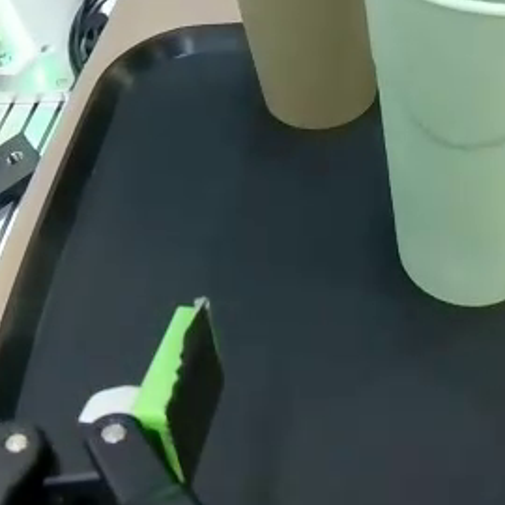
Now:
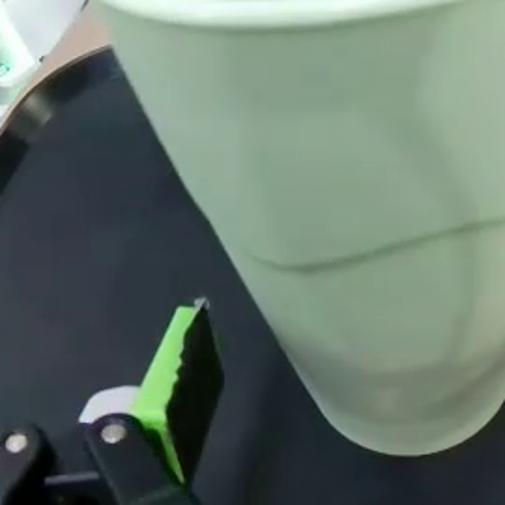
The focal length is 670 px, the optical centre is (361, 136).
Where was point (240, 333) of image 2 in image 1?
[341, 240]
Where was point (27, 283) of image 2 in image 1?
[146, 223]
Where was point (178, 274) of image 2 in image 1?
[280, 202]
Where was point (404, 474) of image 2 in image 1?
[482, 319]
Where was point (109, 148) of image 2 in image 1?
[189, 114]
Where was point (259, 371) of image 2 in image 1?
[362, 263]
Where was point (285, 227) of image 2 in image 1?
[489, 116]
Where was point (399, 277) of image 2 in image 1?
out of view
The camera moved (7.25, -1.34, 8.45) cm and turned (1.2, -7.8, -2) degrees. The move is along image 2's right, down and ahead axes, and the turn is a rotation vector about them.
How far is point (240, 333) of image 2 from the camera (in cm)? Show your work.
Match in image 1: (341, 240)
Lens distortion: too large to triangulate
Estimated depth: about 22.2 cm
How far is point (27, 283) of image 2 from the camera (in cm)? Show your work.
Match in image 1: (146, 223)
Lens distortion: too large to triangulate
Estimated depth: about 24.7 cm
